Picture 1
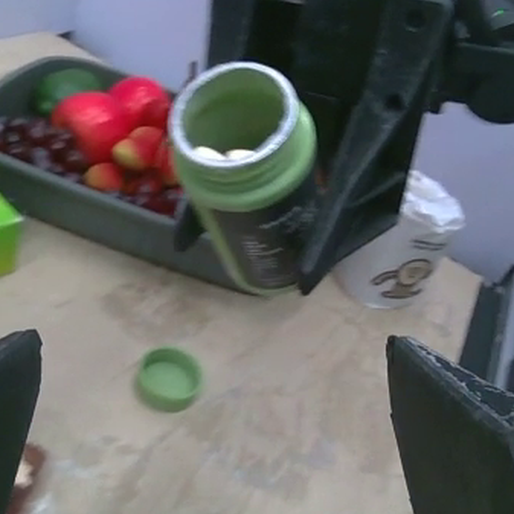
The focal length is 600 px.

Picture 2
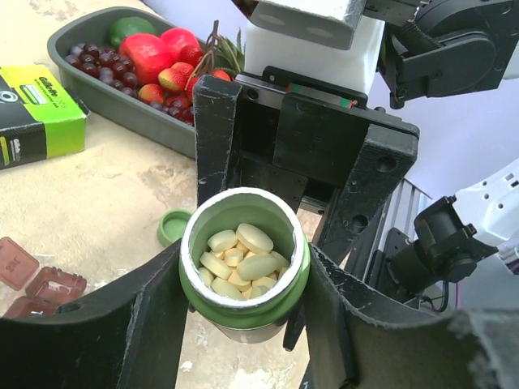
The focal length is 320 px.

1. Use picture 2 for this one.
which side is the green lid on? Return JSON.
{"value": "left"}
